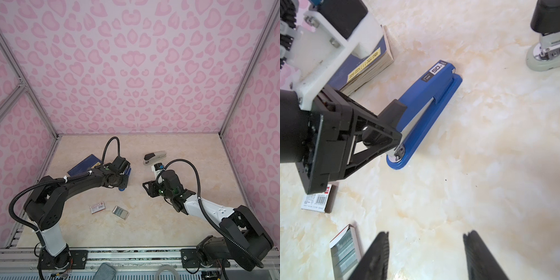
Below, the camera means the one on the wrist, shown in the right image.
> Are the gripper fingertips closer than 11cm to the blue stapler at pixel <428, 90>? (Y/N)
N
